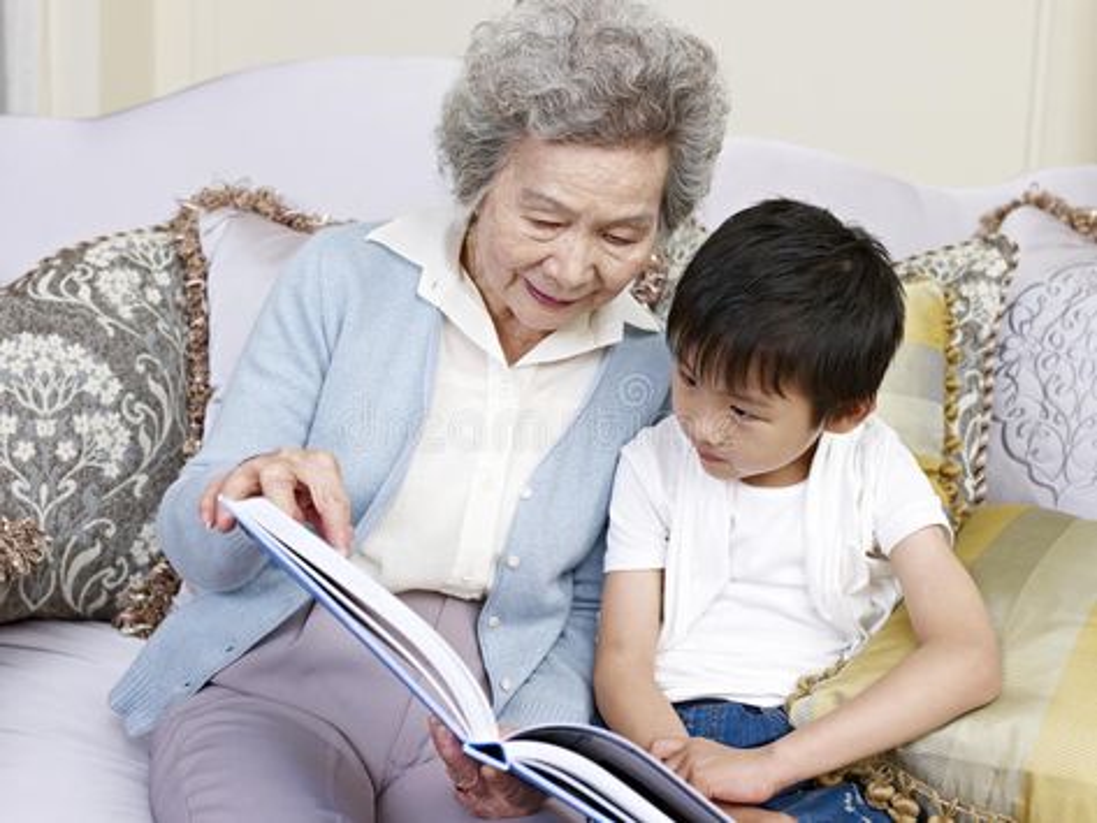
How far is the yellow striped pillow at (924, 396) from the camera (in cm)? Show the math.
Endpoints: (932, 282), (949, 514)
True size ≈ 18.9 cm
Size in the image = √((949 - 932)² + (514 - 282)²) = 233 px
Focal length ≈ 2330 px
Distance from the camera = focal length × true size / size in the image = 2330 × 18.9 / 233 = 189.0 cm
